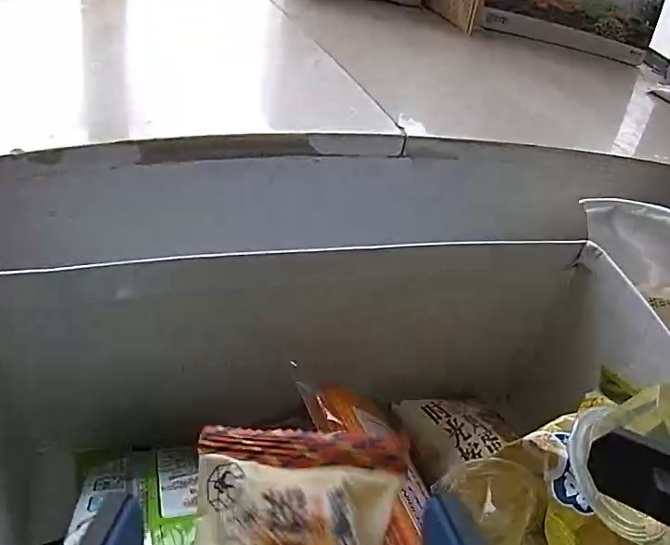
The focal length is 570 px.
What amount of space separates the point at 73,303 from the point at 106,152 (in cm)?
9.0

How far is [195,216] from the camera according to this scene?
29.7cm

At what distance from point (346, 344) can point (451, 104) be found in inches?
7.71

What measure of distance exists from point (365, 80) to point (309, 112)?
0.273 ft

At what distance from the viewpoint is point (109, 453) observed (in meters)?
0.261

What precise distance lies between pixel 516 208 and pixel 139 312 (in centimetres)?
25.1

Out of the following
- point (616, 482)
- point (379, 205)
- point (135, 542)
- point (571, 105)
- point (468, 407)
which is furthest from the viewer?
point (571, 105)

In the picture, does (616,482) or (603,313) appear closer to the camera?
(616,482)

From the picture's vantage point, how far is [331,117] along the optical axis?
0.314 meters

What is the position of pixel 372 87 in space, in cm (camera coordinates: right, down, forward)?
(2.6, -12.3, 36.7)

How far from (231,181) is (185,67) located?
11.9 centimetres

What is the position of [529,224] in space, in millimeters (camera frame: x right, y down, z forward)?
(132, -35, 374)

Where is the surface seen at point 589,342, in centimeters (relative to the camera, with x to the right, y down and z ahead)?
(13.2, 3.2, 27.4)

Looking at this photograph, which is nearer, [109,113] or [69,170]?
[69,170]

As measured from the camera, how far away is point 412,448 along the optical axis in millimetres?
266

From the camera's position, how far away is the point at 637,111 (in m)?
0.490

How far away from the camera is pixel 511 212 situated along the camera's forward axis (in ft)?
1.192

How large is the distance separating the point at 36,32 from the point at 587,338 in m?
0.477

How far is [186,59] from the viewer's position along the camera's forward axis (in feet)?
1.215

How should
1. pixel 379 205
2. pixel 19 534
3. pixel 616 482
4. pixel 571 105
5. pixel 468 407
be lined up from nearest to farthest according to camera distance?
pixel 616 482
pixel 19 534
pixel 468 407
pixel 379 205
pixel 571 105

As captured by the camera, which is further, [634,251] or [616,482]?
[634,251]

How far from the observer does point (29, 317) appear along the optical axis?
20.3 cm

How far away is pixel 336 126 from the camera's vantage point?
30.3cm
